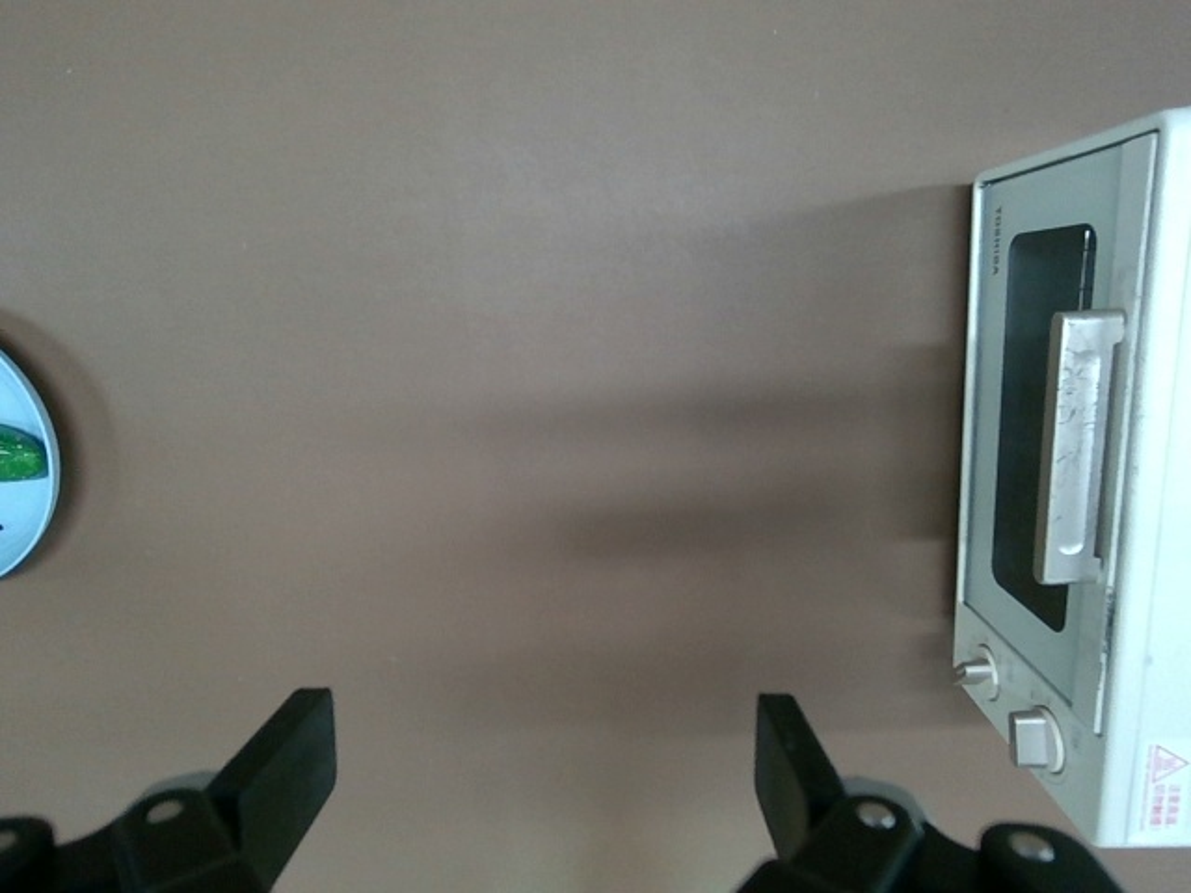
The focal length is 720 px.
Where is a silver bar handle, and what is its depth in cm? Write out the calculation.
Pixel: (1085, 335)
Edge pixels: (1068, 583), (1088, 312)
Apparent size = √((1088 - 1068)² + (583 - 312)²) = 272 px
Actual size ≈ 13.4 cm
Distance = focal length · actual size / apparent size = 720 · 13.4 / 272 = 35.5 cm
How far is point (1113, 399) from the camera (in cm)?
33.3
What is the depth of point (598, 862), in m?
0.62
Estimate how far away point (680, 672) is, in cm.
57.9
